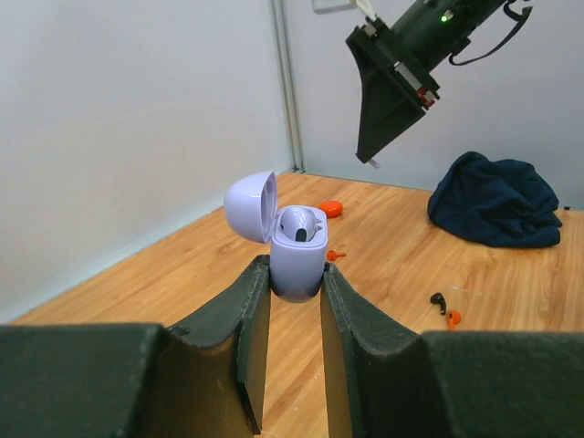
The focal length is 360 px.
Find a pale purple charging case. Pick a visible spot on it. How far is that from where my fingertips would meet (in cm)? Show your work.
Where the fingertips would meet: pixel (295, 266), depth ~ 14.9 cm
Pale purple charging case: pixel (297, 230), depth ~ 12.3 cm
Ahead = object depth - fingertip depth = 12.3 - 14.9 = -2.6 cm
Right of the fingertips ~ 0.1 cm
Down from the fingertips ~ -1.6 cm
Straight-line distance = sqrt(ahead**2 + right**2 + down**2) = sqrt((-2.6)**2 + 0.1**2 + (-1.6)**2) = 3.1 cm
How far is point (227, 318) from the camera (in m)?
0.084
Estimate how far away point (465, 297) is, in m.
0.451
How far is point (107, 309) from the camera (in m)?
0.524
